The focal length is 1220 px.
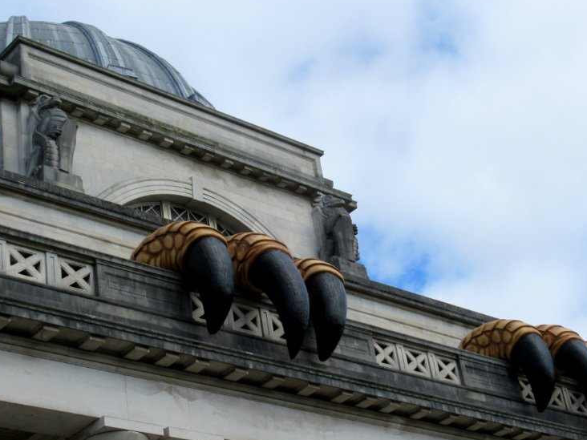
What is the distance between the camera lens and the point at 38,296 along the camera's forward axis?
20.7 m

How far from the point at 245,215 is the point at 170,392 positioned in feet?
57.5

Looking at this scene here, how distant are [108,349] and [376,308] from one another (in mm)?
15288

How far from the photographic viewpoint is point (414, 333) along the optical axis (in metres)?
36.2

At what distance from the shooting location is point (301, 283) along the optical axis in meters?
24.1

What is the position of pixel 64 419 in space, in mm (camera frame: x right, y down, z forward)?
(-3902, 3404, 20799)

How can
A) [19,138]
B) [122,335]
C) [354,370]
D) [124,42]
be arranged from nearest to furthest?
1. [122,335]
2. [354,370]
3. [19,138]
4. [124,42]

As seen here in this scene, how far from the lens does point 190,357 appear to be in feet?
72.6

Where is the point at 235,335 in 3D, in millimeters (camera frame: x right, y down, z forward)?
(-1117, 2218, 23431)

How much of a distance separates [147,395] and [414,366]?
7163 mm

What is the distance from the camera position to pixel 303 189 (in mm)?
41600

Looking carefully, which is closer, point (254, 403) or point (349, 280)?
point (254, 403)

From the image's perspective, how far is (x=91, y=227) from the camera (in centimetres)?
3097

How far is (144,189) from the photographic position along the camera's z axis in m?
37.7

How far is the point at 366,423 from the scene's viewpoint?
25.0 m

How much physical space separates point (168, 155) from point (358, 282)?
809 centimetres

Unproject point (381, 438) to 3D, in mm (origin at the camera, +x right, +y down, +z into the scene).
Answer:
(1807, 4506, 25071)

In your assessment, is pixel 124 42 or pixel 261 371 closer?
pixel 261 371

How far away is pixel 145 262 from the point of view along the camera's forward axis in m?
24.7

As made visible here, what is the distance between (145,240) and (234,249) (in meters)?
1.90

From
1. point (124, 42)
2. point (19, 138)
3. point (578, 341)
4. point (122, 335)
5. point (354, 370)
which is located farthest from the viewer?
point (124, 42)

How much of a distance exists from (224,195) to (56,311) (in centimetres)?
1932

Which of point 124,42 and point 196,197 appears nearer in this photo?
point 196,197
